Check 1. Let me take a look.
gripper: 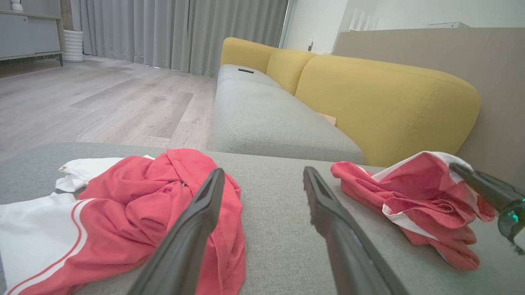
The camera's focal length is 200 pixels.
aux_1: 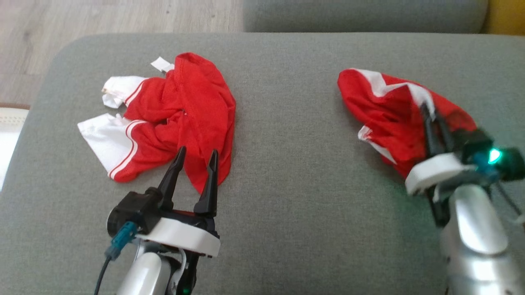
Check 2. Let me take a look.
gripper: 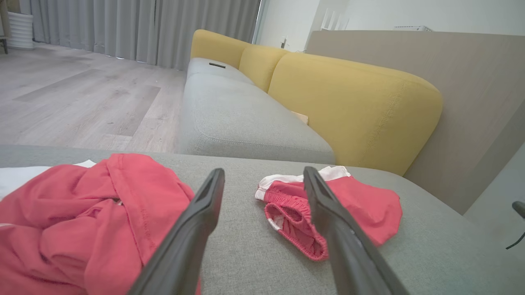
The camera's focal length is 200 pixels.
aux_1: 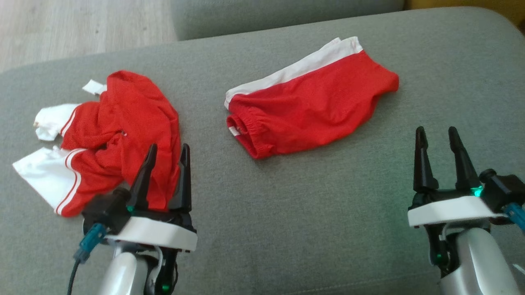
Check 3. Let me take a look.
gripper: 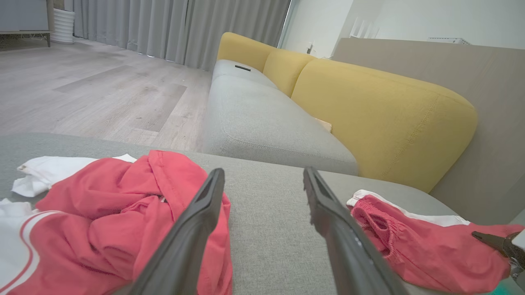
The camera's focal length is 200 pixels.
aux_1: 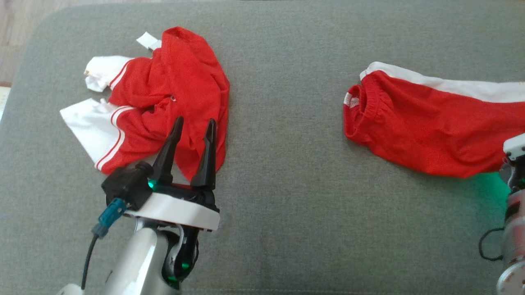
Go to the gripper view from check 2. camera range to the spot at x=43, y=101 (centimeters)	116.2
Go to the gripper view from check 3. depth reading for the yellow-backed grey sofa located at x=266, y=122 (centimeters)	72.5
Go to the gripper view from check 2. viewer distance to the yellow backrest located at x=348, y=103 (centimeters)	81.5
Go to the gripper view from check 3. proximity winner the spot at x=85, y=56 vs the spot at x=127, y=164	spot at x=127, y=164
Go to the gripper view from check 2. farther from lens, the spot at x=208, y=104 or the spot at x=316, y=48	spot at x=316, y=48
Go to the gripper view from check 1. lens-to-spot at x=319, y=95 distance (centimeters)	127.7
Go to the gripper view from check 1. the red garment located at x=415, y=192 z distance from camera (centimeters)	30.8
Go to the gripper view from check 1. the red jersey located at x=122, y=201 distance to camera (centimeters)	21.3
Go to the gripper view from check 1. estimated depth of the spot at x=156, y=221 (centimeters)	17.8
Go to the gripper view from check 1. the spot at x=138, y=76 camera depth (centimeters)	239.0
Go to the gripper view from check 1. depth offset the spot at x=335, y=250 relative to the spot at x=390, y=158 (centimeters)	-67.3
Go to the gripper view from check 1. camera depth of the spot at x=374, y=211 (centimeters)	34.3
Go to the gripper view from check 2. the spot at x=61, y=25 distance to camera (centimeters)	255.1
